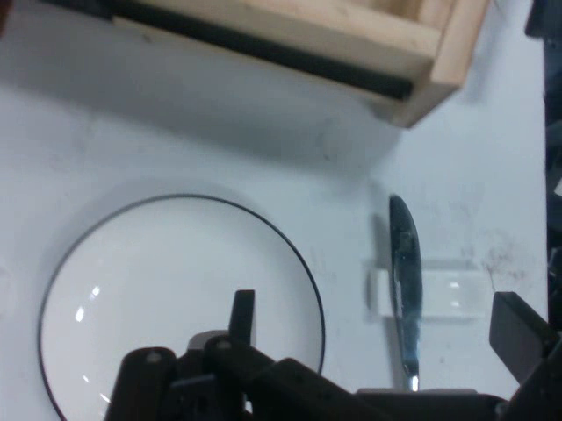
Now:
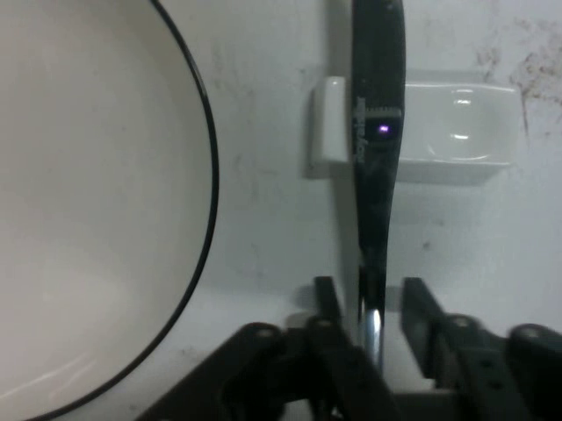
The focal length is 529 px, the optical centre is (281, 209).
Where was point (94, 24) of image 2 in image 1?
[249, 244]
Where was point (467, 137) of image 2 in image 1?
[458, 301]
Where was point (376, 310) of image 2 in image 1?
hidden
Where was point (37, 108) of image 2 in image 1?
[218, 290]
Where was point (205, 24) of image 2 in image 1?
[307, 239]
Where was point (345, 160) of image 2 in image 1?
[391, 315]
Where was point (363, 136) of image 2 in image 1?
[400, 303]
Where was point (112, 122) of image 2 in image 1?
[259, 296]
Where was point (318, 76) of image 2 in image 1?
[371, 266]
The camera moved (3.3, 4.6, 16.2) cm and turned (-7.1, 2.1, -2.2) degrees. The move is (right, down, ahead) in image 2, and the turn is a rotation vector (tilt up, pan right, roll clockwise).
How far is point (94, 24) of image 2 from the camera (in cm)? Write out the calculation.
In image 1: (249, 244)
Lens distortion: small
With the camera's turn undone = (249, 244) rotated by (7.1, -2.1, 2.2) degrees = (229, 177)
Disparity in y = 177 - 24 = 153 px
Pixels from centre = 177 - 209 = -32 px
Depth = (focal length * move down - pixels from centre * move ahead) / disparity = (529 * 4.6 - (-32) * 16.2) / 153 = (2433.4 - (-518.4)) / 153 = 2951.8 / 153 = 19.3 cm
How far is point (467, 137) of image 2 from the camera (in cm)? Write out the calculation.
In image 1: (458, 301)
Lens distortion: small
With the camera's turn undone = (458, 301) rotated by (7.1, -2.1, 2.2) degrees = (432, 240)
Disparity in y = 240 - 137 = 103 px
Pixels from centre = 240 - 209 = 31 px
Depth = (focal length * move down - pixels from centre * move ahead) / disparity = (529 * 4.6 - 31 * 16.2) / 103 = (2433.4 - 502.2) / 103 = 1931.2 / 103 = 18.7 cm
